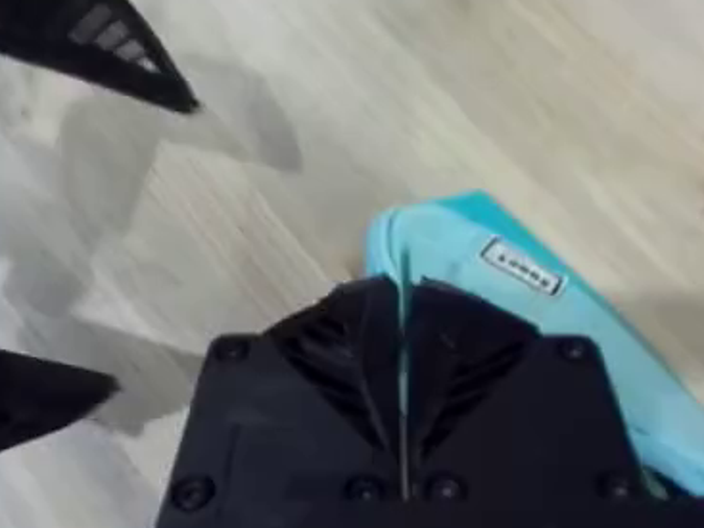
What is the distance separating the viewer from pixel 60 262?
361 mm

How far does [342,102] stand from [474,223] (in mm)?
102

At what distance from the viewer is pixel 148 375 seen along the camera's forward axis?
346 mm

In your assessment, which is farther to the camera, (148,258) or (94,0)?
(148,258)

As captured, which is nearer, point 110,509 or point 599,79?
point 599,79

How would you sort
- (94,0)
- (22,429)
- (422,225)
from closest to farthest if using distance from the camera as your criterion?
1. (94,0)
2. (22,429)
3. (422,225)

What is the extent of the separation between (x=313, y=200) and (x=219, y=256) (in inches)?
2.09

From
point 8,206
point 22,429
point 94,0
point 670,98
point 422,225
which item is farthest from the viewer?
point 8,206

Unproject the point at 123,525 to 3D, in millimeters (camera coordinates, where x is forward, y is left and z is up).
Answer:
(342, 107, -123)

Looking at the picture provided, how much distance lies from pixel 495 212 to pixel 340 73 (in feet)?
0.35

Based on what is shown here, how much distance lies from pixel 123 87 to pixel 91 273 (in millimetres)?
157

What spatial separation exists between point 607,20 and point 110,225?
0.26 meters

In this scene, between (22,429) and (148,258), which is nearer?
(22,429)

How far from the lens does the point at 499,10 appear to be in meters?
0.33

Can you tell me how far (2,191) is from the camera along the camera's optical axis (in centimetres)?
37.1

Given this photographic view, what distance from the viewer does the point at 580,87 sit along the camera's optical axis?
12.40 inches

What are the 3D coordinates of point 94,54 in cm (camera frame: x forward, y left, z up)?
(21.7, 7.8, 6.4)

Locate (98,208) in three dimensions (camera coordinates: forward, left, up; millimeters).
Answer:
(359, 126, 28)

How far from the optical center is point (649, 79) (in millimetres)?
309

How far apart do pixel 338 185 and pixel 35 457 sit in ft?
0.65

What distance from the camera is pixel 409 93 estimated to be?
33.1cm

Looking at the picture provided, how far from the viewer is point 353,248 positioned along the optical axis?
1.085 ft

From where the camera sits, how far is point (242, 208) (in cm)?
34.4
